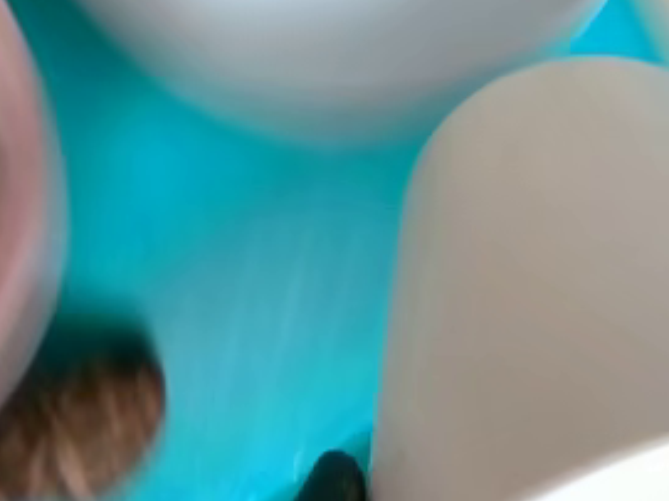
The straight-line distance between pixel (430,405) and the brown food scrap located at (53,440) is 10.2 cm.
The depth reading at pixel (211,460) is 20.3 cm.
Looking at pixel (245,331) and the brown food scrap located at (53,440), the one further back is pixel (245,331).
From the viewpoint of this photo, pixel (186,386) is 19.2 cm away.
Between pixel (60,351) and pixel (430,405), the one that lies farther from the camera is pixel (60,351).
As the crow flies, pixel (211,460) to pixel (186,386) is 2.3 cm.
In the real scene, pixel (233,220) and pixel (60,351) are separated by 4.7 cm, point to point.
